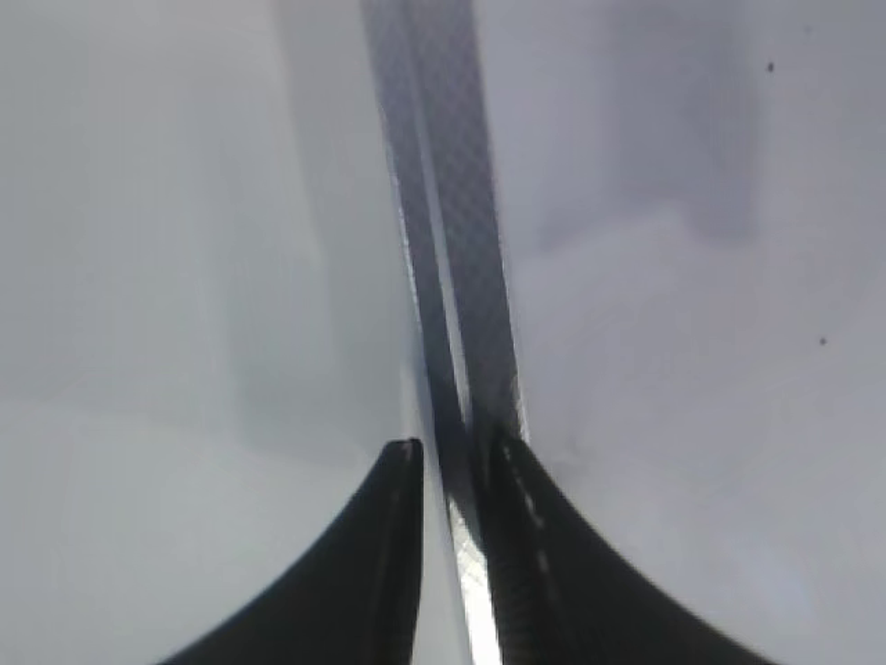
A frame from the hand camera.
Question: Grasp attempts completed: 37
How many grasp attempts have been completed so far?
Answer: 37 grasp attempts have been completed.

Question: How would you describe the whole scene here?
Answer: A pale, slightly shiny surface fills the view, with soft shadows or reflections and a couple of tiny dark specks on the right. A long grey strip runs from the top down to the bottom, leaning slightly. Two dark, tapering gripper fingers come up from the bottom edge, close to the strip.

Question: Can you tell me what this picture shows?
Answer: Two dark gripper fingers reach toward a long, grey strip with a lighter line along it, set against a pale, smooth surface.

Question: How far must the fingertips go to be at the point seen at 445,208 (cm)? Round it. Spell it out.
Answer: Five centimetres.

